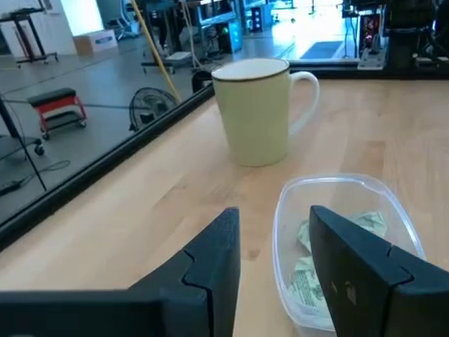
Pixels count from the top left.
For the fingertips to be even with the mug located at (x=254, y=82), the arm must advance 266 millimeters.
